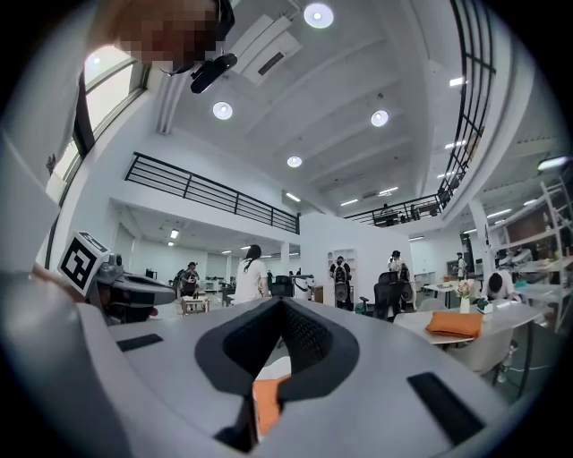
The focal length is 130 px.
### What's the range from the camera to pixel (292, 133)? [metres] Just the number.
4.58

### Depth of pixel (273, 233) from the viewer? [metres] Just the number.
4.92

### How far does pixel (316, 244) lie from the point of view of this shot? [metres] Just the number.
5.17

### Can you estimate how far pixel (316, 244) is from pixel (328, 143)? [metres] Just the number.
4.27

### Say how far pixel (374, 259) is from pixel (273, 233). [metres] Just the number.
3.49

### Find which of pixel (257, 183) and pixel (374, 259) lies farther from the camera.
pixel (257, 183)

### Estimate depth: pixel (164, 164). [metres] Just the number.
2.68

